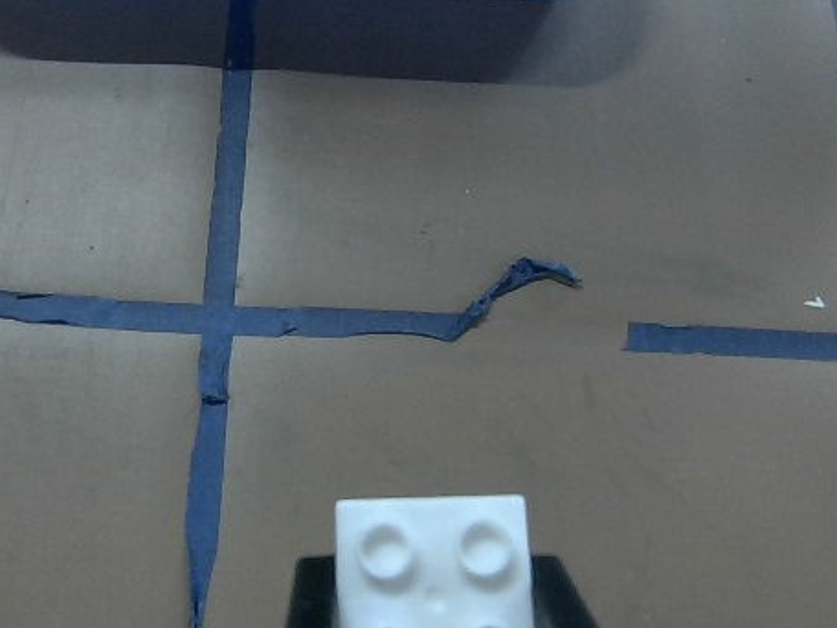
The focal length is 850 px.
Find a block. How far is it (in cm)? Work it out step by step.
Position in the image: (430, 570)
Edge pixels: (338, 604), (530, 599)
Size in the image = √((530 - 338)² + (604 - 599)²) = 192 px
Physical size ≈ 3.1 cm
Distance from the camera = focal length · physical size / size in the image = 850 · 3.1 / 192 = 13.7 cm
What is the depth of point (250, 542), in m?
0.25
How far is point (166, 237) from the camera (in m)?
0.28
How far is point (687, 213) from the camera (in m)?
0.30
